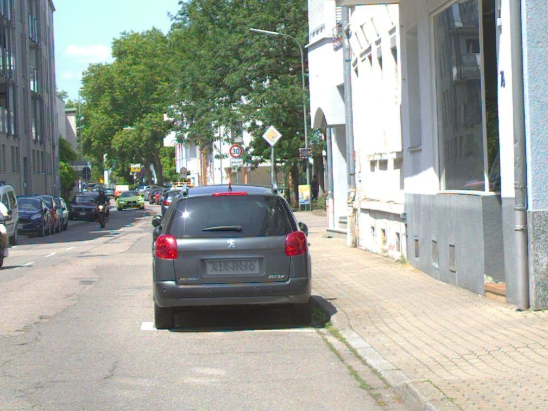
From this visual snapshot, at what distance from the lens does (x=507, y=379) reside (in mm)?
14033

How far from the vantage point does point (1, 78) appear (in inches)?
3137

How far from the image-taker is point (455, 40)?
24.4 metres

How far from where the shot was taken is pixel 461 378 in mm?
14365

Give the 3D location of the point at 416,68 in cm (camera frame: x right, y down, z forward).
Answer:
(221, -212, 2892)

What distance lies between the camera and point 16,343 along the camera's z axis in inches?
730

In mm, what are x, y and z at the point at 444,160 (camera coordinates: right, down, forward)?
(2267, -585, 24716)

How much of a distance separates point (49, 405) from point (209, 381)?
6.23ft

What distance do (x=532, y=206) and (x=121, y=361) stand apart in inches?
175

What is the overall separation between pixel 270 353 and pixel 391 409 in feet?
14.1

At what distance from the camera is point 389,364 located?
620 inches

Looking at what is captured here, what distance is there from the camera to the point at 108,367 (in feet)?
52.6

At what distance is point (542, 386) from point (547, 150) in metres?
5.45

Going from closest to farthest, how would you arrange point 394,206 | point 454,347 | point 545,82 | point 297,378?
point 297,378
point 454,347
point 545,82
point 394,206

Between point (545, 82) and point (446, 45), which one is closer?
point (545, 82)

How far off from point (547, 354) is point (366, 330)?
4.05 m

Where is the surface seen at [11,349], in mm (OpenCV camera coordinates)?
(-2526, 1385, 17941)

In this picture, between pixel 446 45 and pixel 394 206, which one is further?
pixel 394 206

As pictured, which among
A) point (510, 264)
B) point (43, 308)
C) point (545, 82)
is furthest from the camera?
point (43, 308)

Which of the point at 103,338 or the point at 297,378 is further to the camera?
the point at 103,338

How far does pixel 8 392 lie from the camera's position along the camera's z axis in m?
14.0

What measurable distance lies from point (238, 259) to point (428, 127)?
887 cm

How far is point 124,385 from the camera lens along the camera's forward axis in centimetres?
1448
